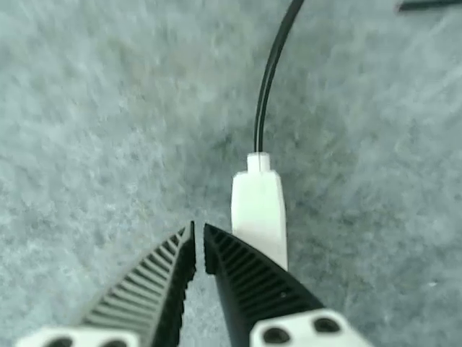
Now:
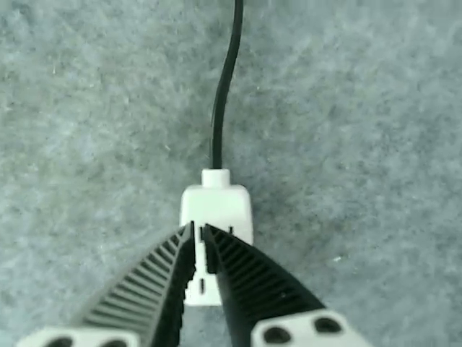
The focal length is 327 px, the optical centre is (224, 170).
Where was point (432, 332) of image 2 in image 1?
out of view
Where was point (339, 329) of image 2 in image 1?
on the gripper
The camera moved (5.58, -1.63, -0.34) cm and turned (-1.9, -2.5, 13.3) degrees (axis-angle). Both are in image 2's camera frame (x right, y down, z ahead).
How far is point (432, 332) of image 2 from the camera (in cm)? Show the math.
Match in image 1: out of view, so can't triangulate
Depth ~ 14.9 cm
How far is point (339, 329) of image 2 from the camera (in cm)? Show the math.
Match in image 1: it moves with the camera, so can't triangulate
Depth ~ 7.3 cm
